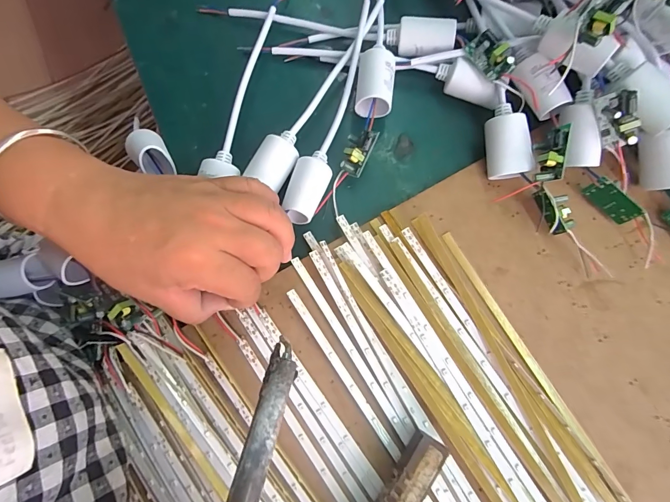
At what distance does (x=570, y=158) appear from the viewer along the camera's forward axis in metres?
0.259

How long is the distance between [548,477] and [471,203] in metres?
0.184

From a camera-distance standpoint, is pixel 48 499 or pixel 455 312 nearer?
pixel 48 499

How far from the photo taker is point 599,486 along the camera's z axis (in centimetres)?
23.3

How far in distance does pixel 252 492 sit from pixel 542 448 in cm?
18.4

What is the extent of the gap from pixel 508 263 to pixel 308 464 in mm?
195

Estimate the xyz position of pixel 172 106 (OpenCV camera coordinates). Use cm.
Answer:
(-13.0, -11.5, 29.0)

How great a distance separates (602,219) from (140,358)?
0.347 m

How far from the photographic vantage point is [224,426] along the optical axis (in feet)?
0.771

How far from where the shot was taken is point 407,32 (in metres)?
0.284

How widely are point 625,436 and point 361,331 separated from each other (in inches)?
7.38

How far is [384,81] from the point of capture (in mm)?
262

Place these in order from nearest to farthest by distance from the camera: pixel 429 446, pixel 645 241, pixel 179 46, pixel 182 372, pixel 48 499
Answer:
pixel 48 499 → pixel 429 446 → pixel 182 372 → pixel 645 241 → pixel 179 46

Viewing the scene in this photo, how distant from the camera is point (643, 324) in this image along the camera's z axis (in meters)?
0.258

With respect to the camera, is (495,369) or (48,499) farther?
(495,369)

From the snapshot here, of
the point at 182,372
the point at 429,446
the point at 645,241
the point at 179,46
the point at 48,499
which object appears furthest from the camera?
the point at 179,46

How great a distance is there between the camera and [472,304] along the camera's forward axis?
0.253 meters

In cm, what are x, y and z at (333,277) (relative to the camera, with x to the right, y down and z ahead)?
(-0.1, 1.9, 25.0)

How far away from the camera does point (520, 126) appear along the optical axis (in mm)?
257

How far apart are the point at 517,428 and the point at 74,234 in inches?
11.20

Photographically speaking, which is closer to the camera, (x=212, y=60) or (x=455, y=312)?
(x=455, y=312)

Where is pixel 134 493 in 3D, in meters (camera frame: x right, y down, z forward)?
(-0.126, 0.152, 0.228)

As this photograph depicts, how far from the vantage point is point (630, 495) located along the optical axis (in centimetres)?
23.3
